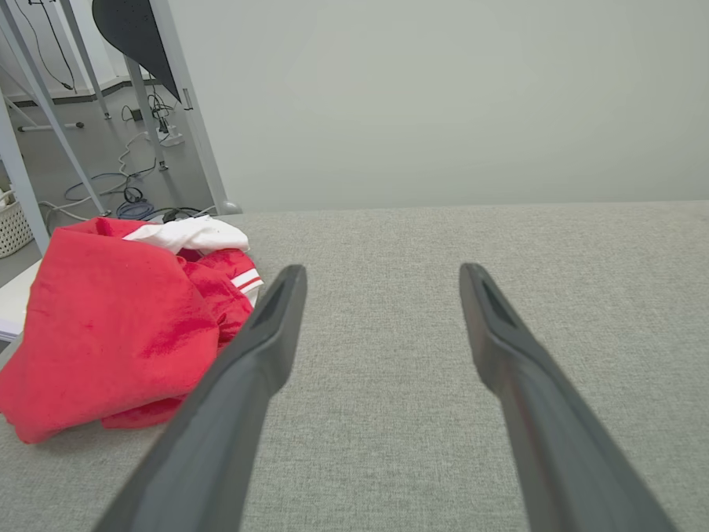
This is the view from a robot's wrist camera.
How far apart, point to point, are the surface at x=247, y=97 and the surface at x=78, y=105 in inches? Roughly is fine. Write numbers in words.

one hundred two inches

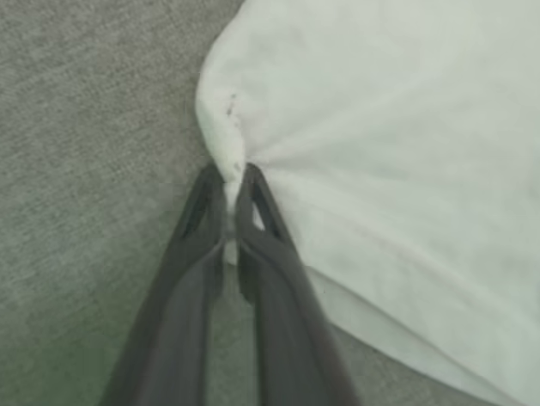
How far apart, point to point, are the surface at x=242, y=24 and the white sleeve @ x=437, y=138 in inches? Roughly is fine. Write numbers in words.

two inches

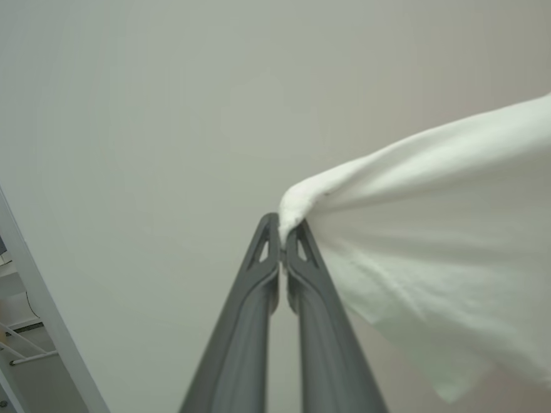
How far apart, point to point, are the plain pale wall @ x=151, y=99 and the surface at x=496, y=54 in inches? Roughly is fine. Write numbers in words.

fourteen inches

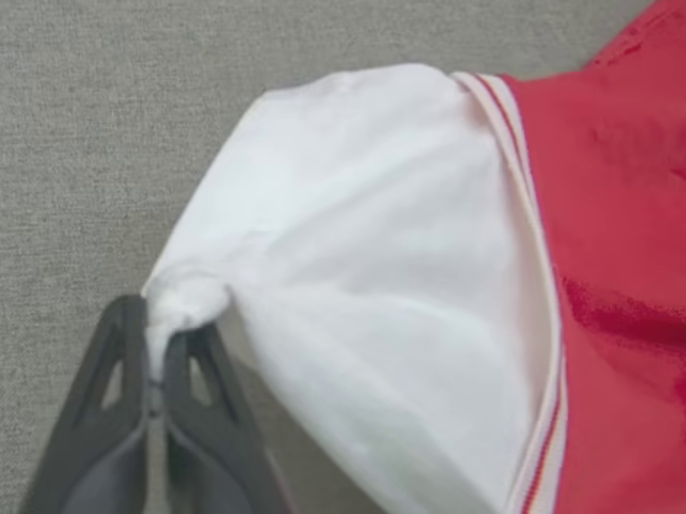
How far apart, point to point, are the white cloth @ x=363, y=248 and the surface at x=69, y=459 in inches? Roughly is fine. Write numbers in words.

four inches

